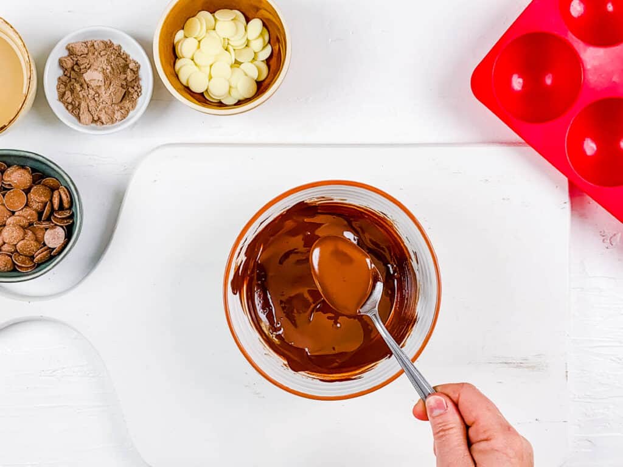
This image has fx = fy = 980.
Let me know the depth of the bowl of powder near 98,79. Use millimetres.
Depth: 719 mm.

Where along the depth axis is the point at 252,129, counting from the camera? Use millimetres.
Around 738 mm.

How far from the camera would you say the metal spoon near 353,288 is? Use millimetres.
The depth is 659 mm.

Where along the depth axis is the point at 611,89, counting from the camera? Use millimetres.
Maybe 722 mm.

